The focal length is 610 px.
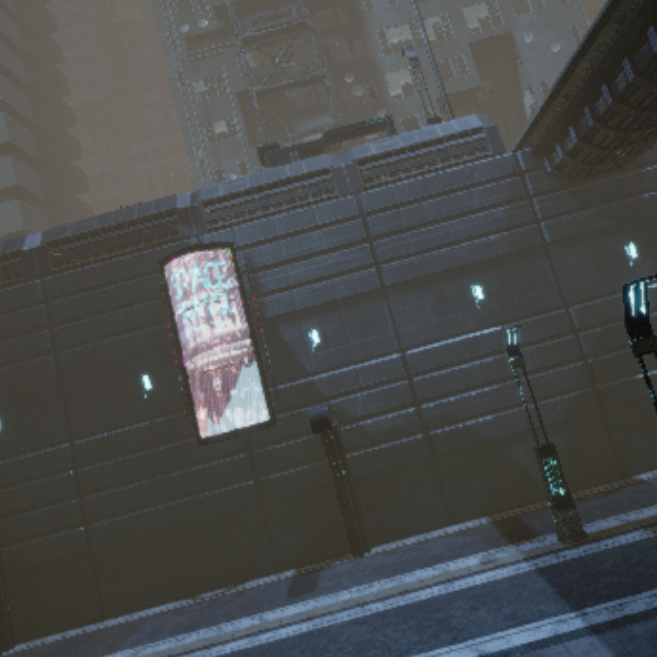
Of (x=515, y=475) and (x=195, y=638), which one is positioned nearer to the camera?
(x=195, y=638)

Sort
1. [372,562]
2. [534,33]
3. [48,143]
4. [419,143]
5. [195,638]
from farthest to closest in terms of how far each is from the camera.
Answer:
[48,143] > [534,33] > [419,143] > [372,562] > [195,638]

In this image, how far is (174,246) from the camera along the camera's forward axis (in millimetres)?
22173

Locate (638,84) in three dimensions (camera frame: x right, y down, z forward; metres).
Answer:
(7.66, -6.04, 14.41)

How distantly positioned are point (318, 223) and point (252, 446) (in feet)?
26.8

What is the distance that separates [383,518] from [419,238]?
9.72 meters

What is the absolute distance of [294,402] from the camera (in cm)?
2147

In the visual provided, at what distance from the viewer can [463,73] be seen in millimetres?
36993

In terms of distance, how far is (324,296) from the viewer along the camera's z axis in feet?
71.3

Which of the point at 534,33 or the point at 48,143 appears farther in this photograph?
the point at 48,143

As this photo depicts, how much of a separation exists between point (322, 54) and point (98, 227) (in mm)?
20179

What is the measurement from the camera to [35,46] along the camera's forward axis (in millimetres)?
45602

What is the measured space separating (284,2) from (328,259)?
24.8 meters

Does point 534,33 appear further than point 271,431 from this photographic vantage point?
Yes

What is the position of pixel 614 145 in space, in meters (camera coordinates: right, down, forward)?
(8.68, -5.60, 17.92)

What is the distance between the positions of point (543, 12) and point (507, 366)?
27652mm

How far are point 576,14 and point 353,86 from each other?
48.9 ft

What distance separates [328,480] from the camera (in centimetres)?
2119

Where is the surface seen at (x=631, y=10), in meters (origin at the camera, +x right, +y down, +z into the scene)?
(7.02, -7.39, 13.38)

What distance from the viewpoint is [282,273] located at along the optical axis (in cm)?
2188

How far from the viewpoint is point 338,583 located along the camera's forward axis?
1828 cm

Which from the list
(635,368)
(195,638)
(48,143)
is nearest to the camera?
(195,638)

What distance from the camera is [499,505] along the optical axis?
69.0 ft
